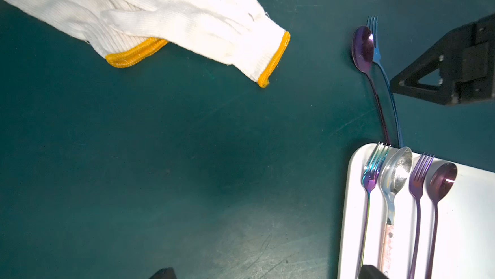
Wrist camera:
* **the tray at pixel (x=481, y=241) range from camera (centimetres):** 29
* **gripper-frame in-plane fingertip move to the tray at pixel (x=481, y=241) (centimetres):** right: 33 / down: 15
